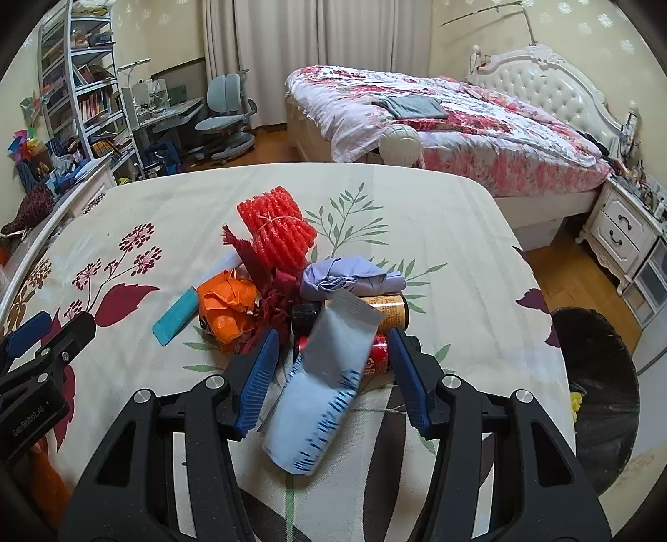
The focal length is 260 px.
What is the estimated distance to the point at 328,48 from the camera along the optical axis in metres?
1.92

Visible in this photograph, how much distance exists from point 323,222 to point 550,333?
23.3 cm

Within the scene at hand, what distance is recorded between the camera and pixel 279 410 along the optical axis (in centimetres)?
9.9

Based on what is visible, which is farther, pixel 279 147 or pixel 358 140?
pixel 279 147

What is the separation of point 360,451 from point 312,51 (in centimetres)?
293.0

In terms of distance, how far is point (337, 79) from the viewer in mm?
1262

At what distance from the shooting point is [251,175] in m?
0.33

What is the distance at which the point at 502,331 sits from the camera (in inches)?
6.26

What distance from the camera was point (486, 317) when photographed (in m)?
0.17

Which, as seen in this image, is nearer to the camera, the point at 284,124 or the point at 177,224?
the point at 177,224

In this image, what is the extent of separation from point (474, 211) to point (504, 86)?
8.378 ft

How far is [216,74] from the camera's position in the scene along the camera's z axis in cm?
179.4

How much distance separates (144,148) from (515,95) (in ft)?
10.39

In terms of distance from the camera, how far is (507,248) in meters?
0.22

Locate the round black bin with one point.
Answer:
(600, 375)

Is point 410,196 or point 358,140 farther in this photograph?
point 358,140

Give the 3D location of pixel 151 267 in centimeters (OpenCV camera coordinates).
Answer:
(-18.2, -0.2, 20.9)

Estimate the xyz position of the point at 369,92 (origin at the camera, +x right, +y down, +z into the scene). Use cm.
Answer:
(13.5, -69.1, 83.3)
